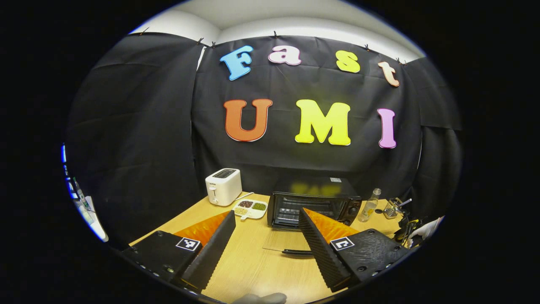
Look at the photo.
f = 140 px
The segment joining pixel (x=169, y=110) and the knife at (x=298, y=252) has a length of 37 inches.
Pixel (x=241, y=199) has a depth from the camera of 25 inches.
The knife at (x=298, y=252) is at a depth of 12 inches.
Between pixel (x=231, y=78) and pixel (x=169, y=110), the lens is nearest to pixel (x=169, y=110).
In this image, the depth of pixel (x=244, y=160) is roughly 30 inches.
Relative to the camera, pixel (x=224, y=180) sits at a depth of 21 inches.
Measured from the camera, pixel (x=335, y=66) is 25 inches away.
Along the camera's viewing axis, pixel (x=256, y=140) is 30 inches out.
